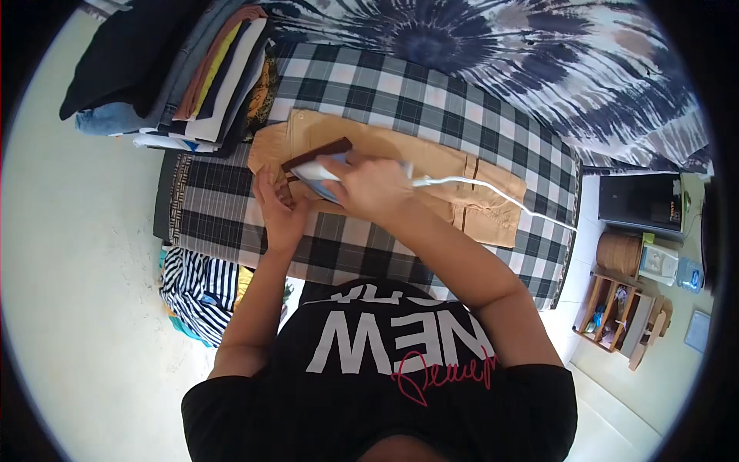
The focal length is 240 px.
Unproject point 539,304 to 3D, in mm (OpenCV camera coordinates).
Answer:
(529, 198, 522)

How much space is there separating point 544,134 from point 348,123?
1.780 ft

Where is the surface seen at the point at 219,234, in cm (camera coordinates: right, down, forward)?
(-28.6, -0.4, 42.4)

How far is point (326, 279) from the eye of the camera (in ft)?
1.49

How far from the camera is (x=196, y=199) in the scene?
0.41 meters

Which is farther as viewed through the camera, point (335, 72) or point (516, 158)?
point (516, 158)

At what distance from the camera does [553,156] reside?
47.4 centimetres

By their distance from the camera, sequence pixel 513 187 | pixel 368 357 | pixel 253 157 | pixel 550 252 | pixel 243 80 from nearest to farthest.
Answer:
pixel 368 357 < pixel 243 80 < pixel 253 157 < pixel 513 187 < pixel 550 252

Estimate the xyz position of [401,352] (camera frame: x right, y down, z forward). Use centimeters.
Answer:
(4.7, 13.0, 24.0)

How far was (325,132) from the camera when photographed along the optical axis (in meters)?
0.41

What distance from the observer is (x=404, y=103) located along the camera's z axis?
0.43 m

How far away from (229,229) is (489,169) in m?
0.56

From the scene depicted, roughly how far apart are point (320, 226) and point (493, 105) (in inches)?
19.66

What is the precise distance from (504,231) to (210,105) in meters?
0.61

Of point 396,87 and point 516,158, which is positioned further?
point 516,158

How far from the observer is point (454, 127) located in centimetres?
44.0

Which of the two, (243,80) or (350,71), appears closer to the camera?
(243,80)

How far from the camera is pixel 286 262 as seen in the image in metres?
0.36

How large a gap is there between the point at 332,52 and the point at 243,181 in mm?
338

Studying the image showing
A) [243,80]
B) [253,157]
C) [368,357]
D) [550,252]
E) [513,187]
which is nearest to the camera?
[368,357]

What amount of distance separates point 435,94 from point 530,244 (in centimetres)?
43.7

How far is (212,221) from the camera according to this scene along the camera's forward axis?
0.42 meters

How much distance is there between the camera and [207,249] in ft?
1.40
